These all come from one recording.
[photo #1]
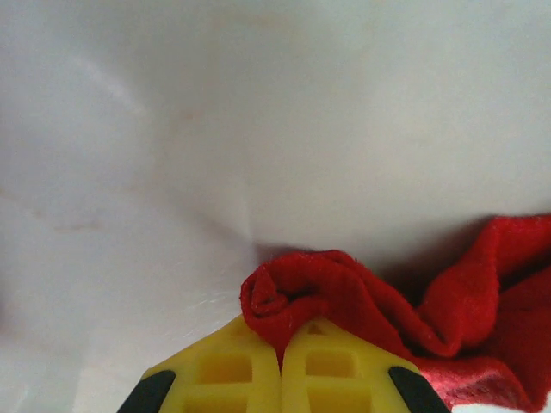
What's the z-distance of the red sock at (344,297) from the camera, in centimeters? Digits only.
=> 8.1
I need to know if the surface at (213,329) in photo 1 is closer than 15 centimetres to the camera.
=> yes
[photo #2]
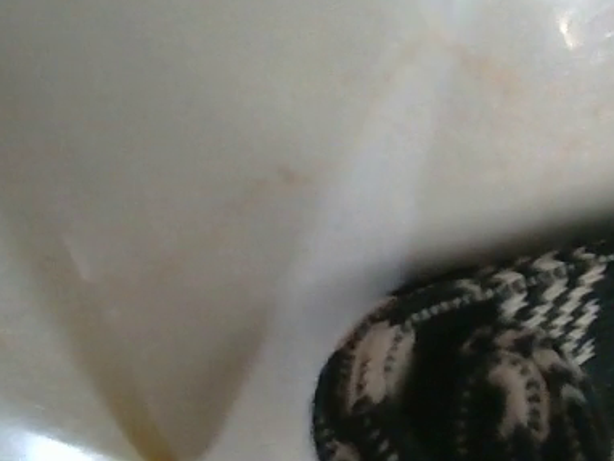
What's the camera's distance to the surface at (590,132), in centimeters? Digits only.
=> 7.0
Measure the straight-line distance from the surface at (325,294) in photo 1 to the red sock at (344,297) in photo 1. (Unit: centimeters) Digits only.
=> 0.5
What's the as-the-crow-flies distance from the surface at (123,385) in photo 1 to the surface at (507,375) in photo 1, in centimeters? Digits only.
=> 12.1
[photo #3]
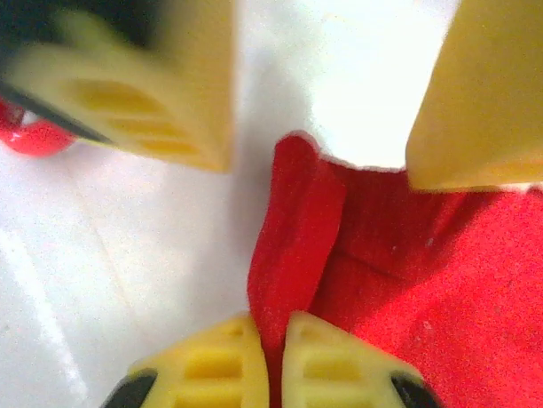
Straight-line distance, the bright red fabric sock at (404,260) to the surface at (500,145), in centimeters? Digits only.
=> 4.2
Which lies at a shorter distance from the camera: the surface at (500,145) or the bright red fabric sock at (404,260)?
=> surface at (500,145)
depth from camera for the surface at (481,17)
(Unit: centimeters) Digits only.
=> 6.8
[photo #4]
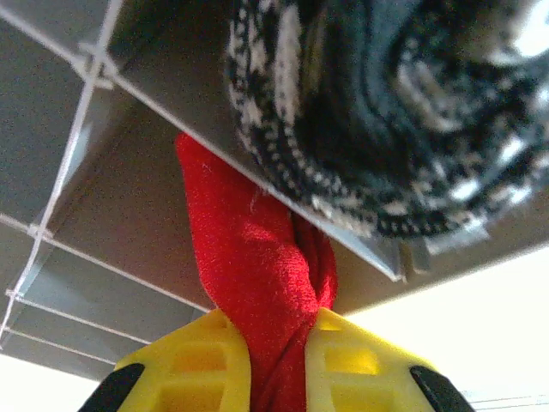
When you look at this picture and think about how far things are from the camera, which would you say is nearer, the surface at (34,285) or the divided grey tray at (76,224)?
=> divided grey tray at (76,224)
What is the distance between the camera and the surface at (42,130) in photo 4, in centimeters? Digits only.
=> 10.1
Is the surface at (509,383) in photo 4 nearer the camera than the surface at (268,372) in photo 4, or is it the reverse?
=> surface at (268,372) in photo 4
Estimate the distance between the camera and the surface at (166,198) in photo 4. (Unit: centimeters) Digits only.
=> 11.6
